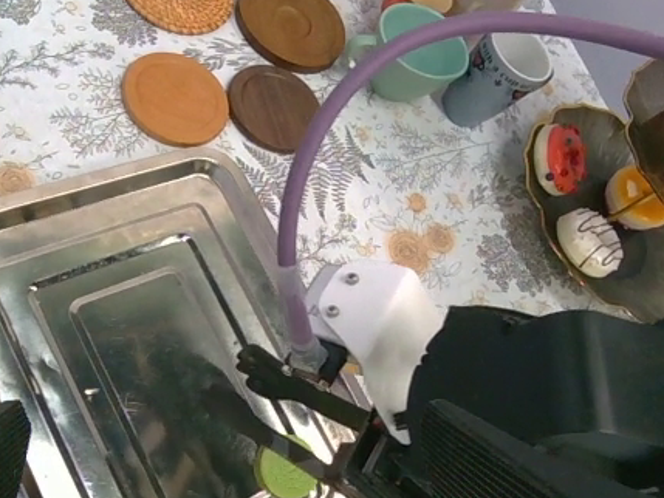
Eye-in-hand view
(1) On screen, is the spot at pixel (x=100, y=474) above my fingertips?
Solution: no
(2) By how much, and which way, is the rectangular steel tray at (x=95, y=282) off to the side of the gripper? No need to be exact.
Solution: left 0.10 meters
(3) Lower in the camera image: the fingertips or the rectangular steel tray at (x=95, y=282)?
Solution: the fingertips
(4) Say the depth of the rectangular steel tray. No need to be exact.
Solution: 0.47 meters
